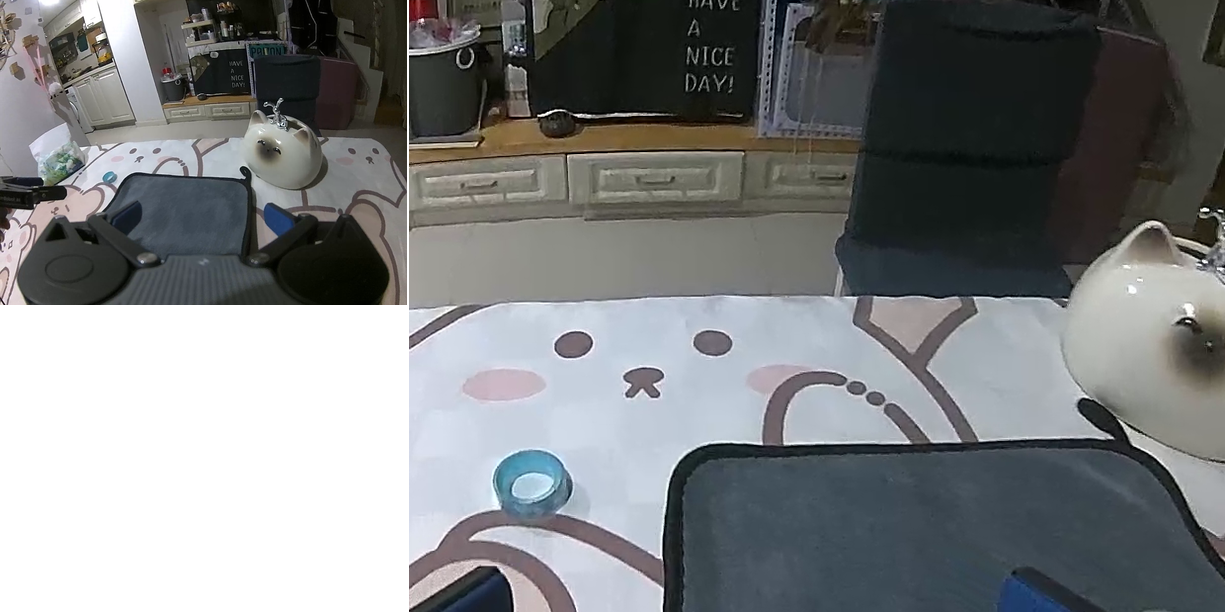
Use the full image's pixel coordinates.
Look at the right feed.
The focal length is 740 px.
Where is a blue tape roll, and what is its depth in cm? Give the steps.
Pixel: (533, 483)
Edges: (493, 492), (569, 475)
Apparent span = √((569 - 493)² + (492 - 475)²) = 78 px
Real span ≈ 4.1 cm
Depth = focal length × real span / apparent span = 740 × 4.1 / 78 = 38.9 cm
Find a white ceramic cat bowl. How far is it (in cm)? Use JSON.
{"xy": [1192, 353], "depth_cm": 39.5}
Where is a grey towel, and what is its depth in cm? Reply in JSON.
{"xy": [915, 570], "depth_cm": 34.3}
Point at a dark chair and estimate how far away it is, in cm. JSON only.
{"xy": [966, 145], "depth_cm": 109.7}
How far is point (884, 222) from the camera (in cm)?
117.1
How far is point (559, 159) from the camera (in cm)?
188.1
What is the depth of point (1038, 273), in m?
1.18
